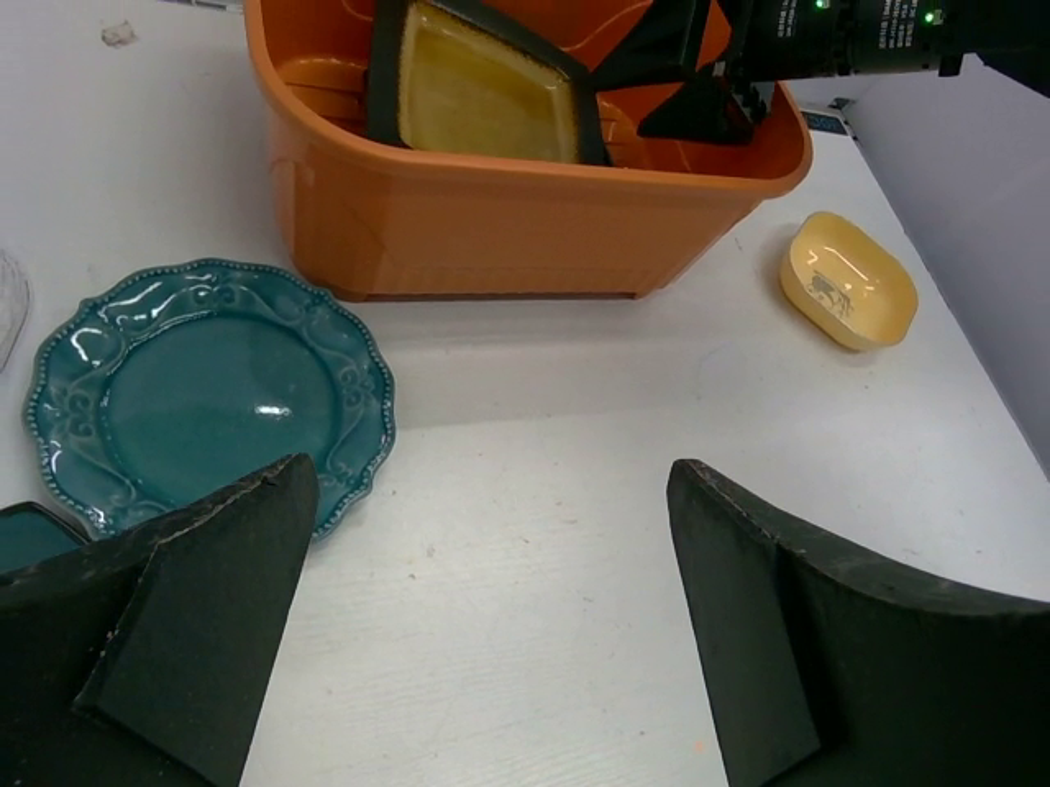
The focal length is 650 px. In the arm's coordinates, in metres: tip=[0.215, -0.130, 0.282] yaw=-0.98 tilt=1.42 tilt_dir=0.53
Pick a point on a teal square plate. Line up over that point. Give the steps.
Teal square plate: at (25, 532)
Where the gripper would land: (337, 647)
Error right in the image ~ -0.165 m
Error up in the image ~ 0.042 m
Image right, in the arm's axes = (cos(yaw), sin(yaw)) = (cos(-0.98), sin(-0.98)) = (0.557, -0.830)
Image up, in the arm's axes = (-sin(yaw), cos(yaw)) = (0.830, 0.557)
Move = error right * image right + error up * image up = -0.165 * (0.557, -0.830) + 0.042 * (0.830, 0.557) = (-0.057, 0.160) m
Target = tip + move = (0.215, -0.130) + (-0.057, 0.160) = (0.158, 0.030) m
Length of the move = sqrt((-0.057)**2 + 0.160**2) = 0.170 m
Lined up before the move (within 0.02 m)? 0.170 >= 0.02, so no
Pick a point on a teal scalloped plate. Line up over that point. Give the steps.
Teal scalloped plate: at (210, 392)
Where the gripper would land: (337, 647)
Error right in the image ~ -0.099 m
Error up in the image ~ 0.143 m
Image right, in the arm's axes = (cos(yaw), sin(yaw)) = (cos(-0.98), sin(-0.98)) = (0.557, -0.830)
Image up, in the arm's axes = (-sin(yaw), cos(yaw)) = (0.830, 0.557)
Move = error right * image right + error up * image up = -0.099 * (0.557, -0.830) + 0.143 * (0.830, 0.557) = (0.064, 0.162) m
Target = tip + move = (0.215, -0.130) + (0.064, 0.162) = (0.279, 0.032) m
Length of the move = sqrt(0.064**2 + 0.162**2) = 0.174 m
Lined up before the move (within 0.02 m)? 0.174 >= 0.02, so no
